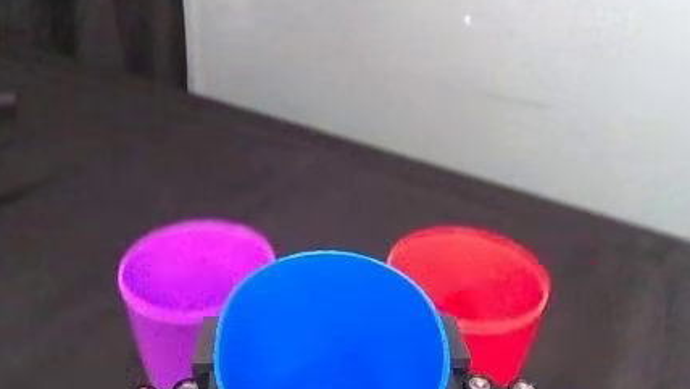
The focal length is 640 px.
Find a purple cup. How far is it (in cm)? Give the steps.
Position in the image: (181, 271)
Opposite edges: (137, 344), (224, 221)
Span in the image = sqrt((224 - 137)^2 + (344 - 221)^2) = 151 px
Actual span ≈ 6.4 cm
Depth = focal length * actual span / span in the image = 640 * 6.4 / 151 = 27.1 cm
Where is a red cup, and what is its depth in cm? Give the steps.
Position in the image: (479, 276)
Opposite edges: (437, 227), (529, 345)
Span in the image = sqrt((529 - 437)^2 + (345 - 227)^2) = 150 px
Actual span ≈ 6.5 cm
Depth = focal length * actual span / span in the image = 640 * 6.5 / 150 = 27.7 cm
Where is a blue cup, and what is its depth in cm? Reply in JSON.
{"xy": [332, 346], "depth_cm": 18.5}
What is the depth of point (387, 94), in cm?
86.2
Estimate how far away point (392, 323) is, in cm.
17.6
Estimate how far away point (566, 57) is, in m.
0.707
